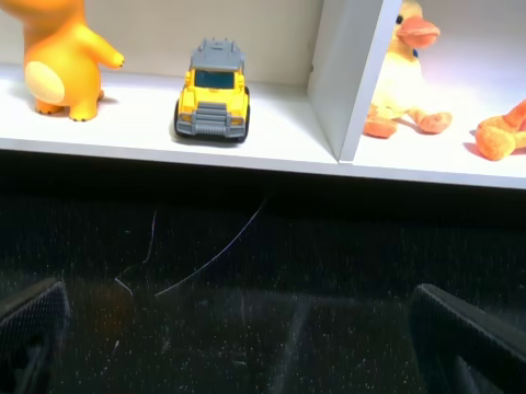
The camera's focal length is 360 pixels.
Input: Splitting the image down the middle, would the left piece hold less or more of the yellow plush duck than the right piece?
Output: less
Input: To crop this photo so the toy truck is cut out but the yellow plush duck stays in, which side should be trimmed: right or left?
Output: left
